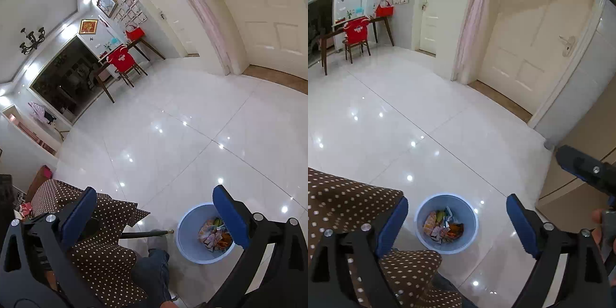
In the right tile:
Measured from the camera, the point at <409, 220> is 694 millimetres away.
Measured from the camera, the point at <396, 116> is 1080 millimetres away.
Measured from the camera, the point at <416, 58> is 1822 millimetres away.
